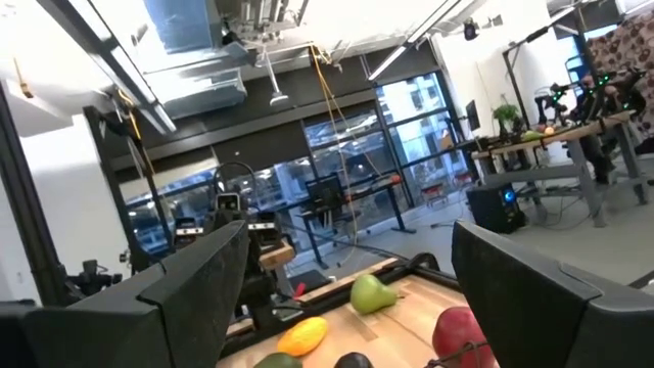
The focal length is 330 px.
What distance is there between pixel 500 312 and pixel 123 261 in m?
2.781

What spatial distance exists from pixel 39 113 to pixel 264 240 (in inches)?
148.81

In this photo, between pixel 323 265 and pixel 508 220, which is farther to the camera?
pixel 323 265

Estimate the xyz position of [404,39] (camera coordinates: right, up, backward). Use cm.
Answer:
(120.1, 216.2, -506.2)

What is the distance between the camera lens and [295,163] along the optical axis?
476.1cm

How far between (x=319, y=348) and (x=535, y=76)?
4271 mm

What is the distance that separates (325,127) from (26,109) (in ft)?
11.024

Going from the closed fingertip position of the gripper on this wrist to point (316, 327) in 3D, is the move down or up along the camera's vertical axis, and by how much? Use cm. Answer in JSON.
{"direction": "down", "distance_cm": 25.6}

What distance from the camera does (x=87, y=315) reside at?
0.043 meters

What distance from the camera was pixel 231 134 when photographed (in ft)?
15.001

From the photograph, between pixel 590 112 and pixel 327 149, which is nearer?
pixel 590 112

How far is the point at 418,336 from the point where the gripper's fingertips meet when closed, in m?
0.502

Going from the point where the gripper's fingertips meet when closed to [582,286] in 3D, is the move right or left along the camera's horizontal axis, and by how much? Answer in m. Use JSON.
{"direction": "right", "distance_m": 0.039}

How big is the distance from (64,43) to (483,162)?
4.359 metres

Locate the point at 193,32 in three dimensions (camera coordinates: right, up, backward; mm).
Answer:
(-1132, 1277, -2839)

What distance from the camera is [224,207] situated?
0.623 meters

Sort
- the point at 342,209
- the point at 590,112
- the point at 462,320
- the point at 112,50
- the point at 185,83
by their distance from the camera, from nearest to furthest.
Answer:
the point at 462,320 → the point at 112,50 → the point at 590,112 → the point at 185,83 → the point at 342,209

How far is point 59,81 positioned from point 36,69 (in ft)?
0.795

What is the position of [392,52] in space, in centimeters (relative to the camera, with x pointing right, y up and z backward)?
(104.8, 199.5, -516.0)

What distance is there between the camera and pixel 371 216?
16.201 feet

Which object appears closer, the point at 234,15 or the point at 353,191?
the point at 234,15

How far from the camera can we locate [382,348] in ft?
1.756

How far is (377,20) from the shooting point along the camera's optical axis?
14.320 ft

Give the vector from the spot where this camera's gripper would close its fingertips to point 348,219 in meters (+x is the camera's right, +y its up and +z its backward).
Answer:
(0.330, -0.537, -4.746)

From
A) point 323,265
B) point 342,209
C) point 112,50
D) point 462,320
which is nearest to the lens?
point 462,320

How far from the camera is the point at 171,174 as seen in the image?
170.78 inches

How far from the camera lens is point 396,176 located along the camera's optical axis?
16.209ft
